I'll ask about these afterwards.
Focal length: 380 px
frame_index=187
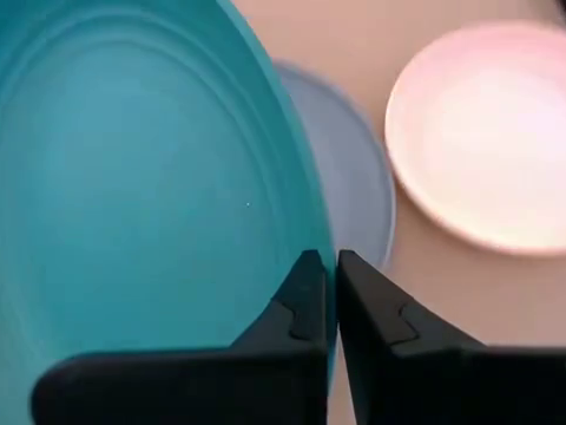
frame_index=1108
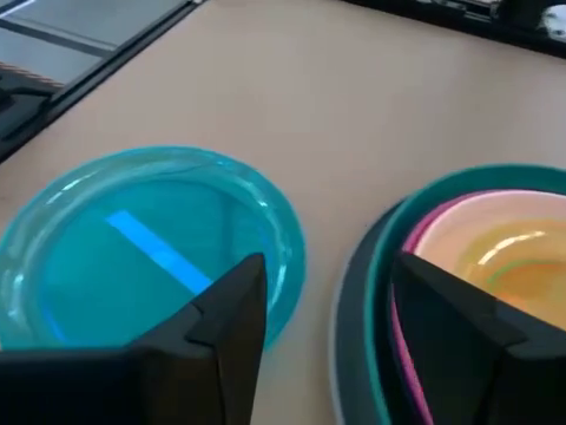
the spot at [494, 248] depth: 19.5 cm
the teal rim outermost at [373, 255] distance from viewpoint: 18.5 cm
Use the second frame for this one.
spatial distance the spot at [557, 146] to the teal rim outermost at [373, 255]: 25.4 cm
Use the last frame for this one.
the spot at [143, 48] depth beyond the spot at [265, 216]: 12.2 cm
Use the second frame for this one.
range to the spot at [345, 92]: 34.5 cm
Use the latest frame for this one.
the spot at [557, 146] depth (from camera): 32.5 cm
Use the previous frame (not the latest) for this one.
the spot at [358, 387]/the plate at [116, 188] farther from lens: the plate at [116, 188]
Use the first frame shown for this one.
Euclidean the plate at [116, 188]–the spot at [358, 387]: 12.1 cm
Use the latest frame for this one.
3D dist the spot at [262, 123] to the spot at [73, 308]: 18.5 cm
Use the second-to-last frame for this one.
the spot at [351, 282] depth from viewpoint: 8.4 cm
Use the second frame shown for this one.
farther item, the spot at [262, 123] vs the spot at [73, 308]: the spot at [262, 123]
